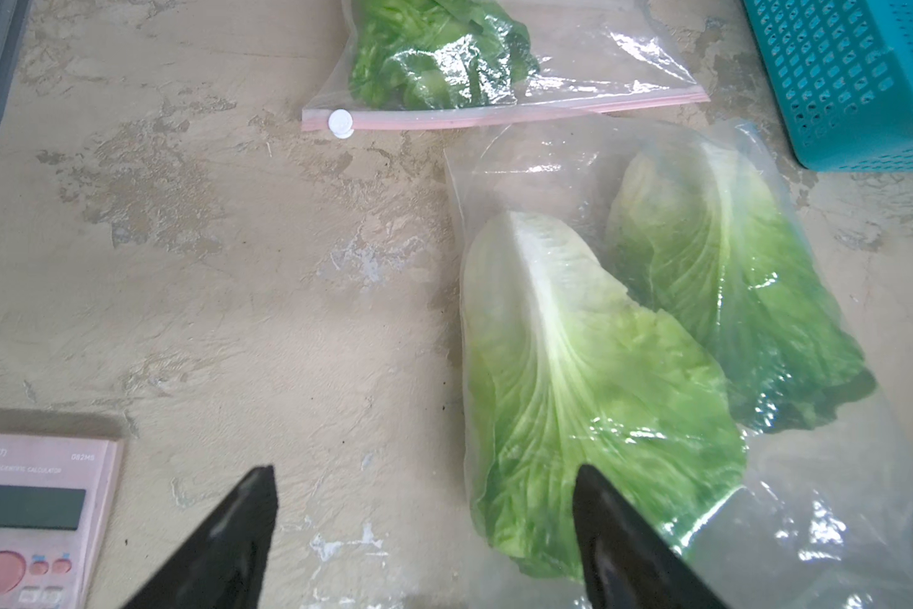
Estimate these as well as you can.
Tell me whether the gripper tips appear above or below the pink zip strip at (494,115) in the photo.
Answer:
below
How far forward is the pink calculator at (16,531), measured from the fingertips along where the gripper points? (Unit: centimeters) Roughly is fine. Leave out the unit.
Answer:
7
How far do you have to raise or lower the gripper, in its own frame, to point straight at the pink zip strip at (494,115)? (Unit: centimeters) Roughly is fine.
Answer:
4 up
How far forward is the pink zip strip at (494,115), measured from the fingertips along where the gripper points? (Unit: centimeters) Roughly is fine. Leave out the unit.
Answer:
21
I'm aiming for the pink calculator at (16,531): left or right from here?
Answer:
left
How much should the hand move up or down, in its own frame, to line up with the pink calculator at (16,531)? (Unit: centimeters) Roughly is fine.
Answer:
13 down
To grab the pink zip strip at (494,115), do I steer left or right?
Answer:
right
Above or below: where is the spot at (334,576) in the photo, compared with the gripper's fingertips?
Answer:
below
